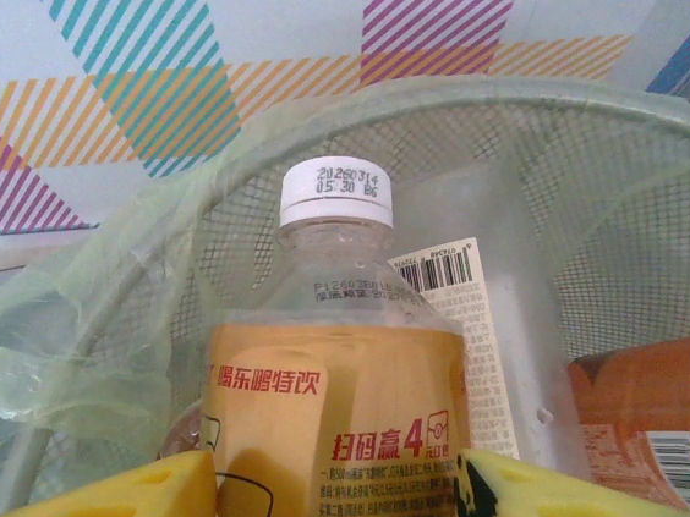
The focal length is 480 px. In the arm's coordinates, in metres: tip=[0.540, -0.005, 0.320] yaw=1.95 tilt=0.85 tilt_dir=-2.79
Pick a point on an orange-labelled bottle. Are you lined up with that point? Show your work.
Orange-labelled bottle: pixel (333, 403)
Where the gripper would land if lowered vertically: (334, 476)
Gap right in the image ≈ 0.000 m
Gap up in the image ≈ 0.012 m
Image right, in the arm's axes = (cos(yaw), sin(yaw)) = (cos(1.95), sin(1.95)) = (-0.370, 0.929)
Image up, in the arm's axes = (-sin(yaw), cos(yaw)) = (-0.929, -0.370)
Move = gap right × image right + gap up × image up = 0.000 × (-0.370, 0.929) + 0.012 × (-0.929, -0.370) = (-0.011, -0.004) m
New position = tip + move = (0.540, -0.005) + (-0.011, -0.004) = (0.529, -0.009) m
Length of the move = √((-0.011)² + (-0.004)²) = 0.012 m
Lined up (within 0.02 m)? 0.012 < 0.02, so yes
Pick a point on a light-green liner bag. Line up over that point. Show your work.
Light-green liner bag: pixel (51, 367)
Where the gripper would land if lowered vertically: (334, 476)
Gap right in the image ≈ -0.069 m
Gap up in the image ≈ 0.026 m
Image right, in the arm's axes = (cos(yaw), sin(yaw)) = (cos(1.95), sin(1.95)) = (-0.370, 0.929)
Image up, in the arm's axes = (-sin(yaw), cos(yaw)) = (-0.929, -0.370)
Move = gap right × image right + gap up × image up = -0.069 × (-0.370, 0.929) + 0.026 × (-0.929, -0.370) = (0.001, -0.074) m
New position = tip + move = (0.540, -0.005) + (0.001, -0.074) = (0.541, -0.079) m
Length of the move = √(0.001² + (-0.074)²) = 0.074 m
Lined up before the move (within 0.02 m)? 0.074 ≥ 0.02, so no
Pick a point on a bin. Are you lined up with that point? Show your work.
Bin: pixel (626, 159)
Where the gripper would land if lowered vertically: (334, 476)
Gap right in the image ≈ 0.108 m
Gap up in the image ≈ 0.107 m
Image right, in the arm's axes = (cos(yaw), sin(yaw)) = (cos(1.95), sin(1.95)) = (-0.370, 0.929)
Image up, in the arm's axes = (-sin(yaw), cos(yaw)) = (-0.929, -0.370)
Move = gap right × image right + gap up × image up = 0.108 × (-0.370, 0.929) + 0.107 × (-0.929, -0.370) = (-0.139, 0.061) m
New position = tip + move = (0.540, -0.005) + (-0.139, 0.061) = (0.401, 0.056) m
Length of the move = √((-0.139)² + 0.061²) = 0.152 m
Lined up (within 0.02 m)? 0.152 ≥ 0.02, so no
